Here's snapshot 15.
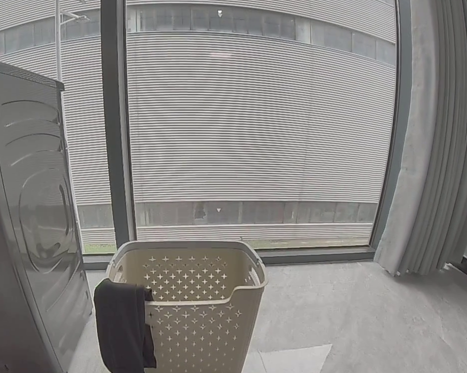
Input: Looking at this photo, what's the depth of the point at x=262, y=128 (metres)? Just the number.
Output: 1.274
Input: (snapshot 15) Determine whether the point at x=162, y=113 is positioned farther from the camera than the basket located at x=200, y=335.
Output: Yes
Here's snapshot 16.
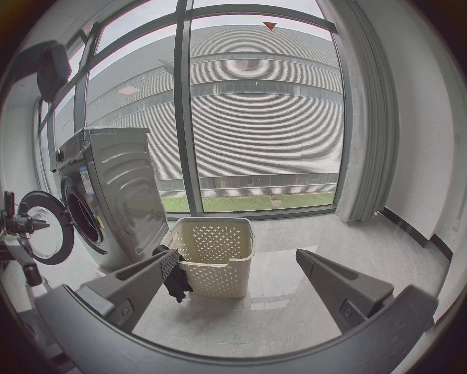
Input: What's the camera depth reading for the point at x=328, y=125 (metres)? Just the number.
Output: 0.915
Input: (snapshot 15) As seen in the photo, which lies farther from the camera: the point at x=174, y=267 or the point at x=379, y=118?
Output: point at x=379, y=118
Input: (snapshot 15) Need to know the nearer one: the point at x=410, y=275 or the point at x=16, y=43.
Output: point at x=16, y=43
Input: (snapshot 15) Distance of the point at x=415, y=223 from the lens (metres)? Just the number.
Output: 1.224
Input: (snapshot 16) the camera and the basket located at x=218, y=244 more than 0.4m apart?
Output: Yes
